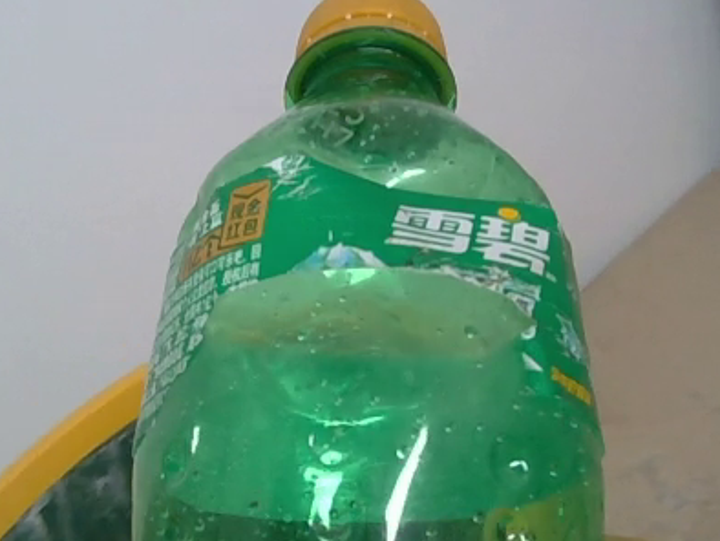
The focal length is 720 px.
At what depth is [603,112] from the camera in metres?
0.711

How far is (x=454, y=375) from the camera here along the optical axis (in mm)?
78

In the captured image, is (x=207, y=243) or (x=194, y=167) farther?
(x=194, y=167)

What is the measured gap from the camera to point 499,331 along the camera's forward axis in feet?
0.270

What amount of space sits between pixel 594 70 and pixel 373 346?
0.684 metres

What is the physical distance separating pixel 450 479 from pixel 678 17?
0.780 metres

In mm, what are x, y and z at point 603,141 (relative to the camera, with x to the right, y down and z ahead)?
(243, -128, 720)

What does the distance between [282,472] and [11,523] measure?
0.301 m

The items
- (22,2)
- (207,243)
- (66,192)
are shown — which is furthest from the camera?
(66,192)

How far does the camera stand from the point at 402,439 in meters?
0.073

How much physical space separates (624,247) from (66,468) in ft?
2.017

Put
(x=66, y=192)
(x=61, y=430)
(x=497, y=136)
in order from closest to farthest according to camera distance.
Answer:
(x=61, y=430) < (x=66, y=192) < (x=497, y=136)

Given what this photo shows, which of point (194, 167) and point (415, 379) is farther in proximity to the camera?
point (194, 167)

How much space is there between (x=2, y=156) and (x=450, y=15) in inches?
14.43

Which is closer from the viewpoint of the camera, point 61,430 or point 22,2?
point 61,430

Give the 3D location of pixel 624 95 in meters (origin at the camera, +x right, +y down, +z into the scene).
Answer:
(0.262, -0.172, 0.718)

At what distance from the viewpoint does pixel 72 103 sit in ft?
1.588

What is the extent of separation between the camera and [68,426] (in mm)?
335

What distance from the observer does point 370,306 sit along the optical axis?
0.267 feet

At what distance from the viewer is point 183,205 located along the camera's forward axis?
21.02 inches

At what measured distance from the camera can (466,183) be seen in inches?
3.75

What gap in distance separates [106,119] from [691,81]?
0.593m

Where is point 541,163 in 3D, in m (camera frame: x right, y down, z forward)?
(0.173, -0.101, 0.687)
